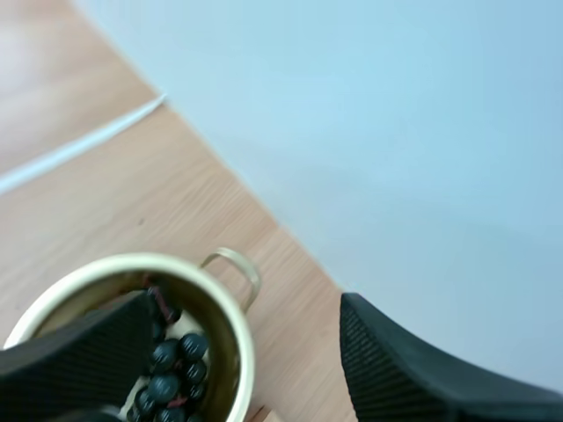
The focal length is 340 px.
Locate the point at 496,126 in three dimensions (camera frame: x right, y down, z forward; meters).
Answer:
(0.115, -0.048, 0.183)

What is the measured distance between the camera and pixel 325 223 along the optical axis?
1.134 ft

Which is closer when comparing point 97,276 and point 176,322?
point 97,276

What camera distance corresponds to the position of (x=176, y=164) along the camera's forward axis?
1.274 feet

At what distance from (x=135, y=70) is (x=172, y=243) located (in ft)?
0.75

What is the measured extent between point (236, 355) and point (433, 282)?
17.5 centimetres

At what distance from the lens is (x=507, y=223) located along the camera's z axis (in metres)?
0.21

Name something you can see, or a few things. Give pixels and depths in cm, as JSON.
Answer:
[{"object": "grapes", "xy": [171, 361], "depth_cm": 25.9}, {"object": "pot", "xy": [230, 326], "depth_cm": 26.8}]

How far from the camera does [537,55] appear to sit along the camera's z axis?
0.15 metres

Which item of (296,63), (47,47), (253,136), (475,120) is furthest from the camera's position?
(47,47)

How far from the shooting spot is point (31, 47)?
15.16 inches

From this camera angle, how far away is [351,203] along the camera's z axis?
0.983 ft

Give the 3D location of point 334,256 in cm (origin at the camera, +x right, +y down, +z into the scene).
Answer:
(5.5, 4.5, 37.0)

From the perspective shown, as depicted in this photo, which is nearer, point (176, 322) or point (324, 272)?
point (176, 322)

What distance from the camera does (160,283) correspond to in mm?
278

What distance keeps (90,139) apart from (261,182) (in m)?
0.19

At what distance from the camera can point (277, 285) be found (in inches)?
14.67

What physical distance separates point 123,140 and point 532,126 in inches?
14.61
